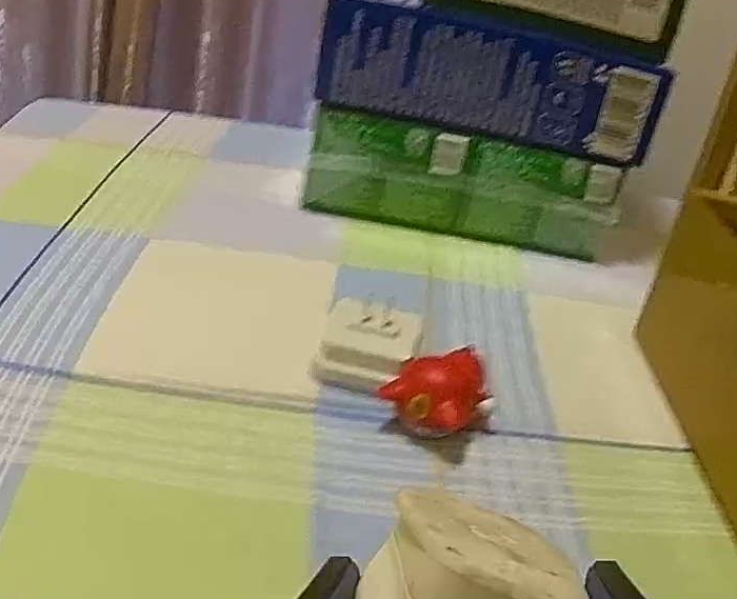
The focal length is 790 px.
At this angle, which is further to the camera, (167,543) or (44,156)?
(44,156)

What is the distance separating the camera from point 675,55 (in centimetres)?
95.0

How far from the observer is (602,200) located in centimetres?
64.4

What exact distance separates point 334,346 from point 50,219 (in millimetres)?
281

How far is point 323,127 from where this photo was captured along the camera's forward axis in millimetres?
626

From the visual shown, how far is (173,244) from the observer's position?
1.919ft

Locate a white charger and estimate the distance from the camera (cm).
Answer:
(364,350), 45.9 cm

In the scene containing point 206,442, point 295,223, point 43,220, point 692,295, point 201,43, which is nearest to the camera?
point 206,442

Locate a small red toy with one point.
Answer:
[438, 397]

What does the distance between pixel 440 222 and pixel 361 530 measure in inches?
13.66

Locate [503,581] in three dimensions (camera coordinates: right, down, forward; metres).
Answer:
(0.023, 0.049, 0.129)

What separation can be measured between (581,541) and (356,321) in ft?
0.609

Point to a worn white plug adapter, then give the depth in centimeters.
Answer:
(475, 597), 12.7 centimeters

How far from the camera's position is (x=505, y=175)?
0.639 metres

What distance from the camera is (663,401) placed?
51.1 cm

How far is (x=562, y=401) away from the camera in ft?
1.616

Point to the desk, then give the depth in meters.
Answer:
[96, 518], 0.349 meters

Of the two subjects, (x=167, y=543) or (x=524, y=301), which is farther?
(x=524, y=301)

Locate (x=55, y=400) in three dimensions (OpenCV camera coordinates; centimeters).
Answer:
(-17.8, 5.2, 41.6)

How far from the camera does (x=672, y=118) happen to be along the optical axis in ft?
3.087

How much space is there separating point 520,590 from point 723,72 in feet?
2.794
